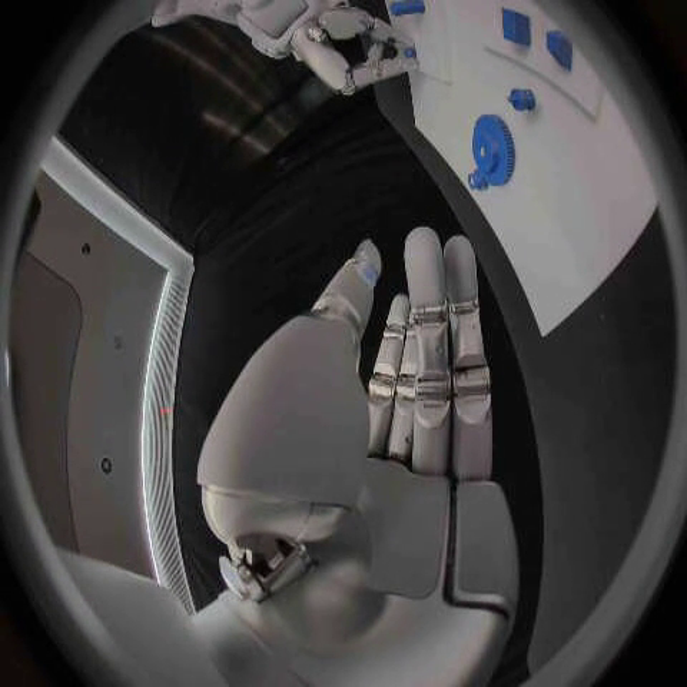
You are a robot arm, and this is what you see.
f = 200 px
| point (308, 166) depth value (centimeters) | 101.4 |
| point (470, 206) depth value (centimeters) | 23.1 |
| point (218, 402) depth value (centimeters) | 97.6 |
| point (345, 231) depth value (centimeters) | 85.6 |
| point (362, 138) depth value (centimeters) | 90.9 |
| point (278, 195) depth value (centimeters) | 106.7 |
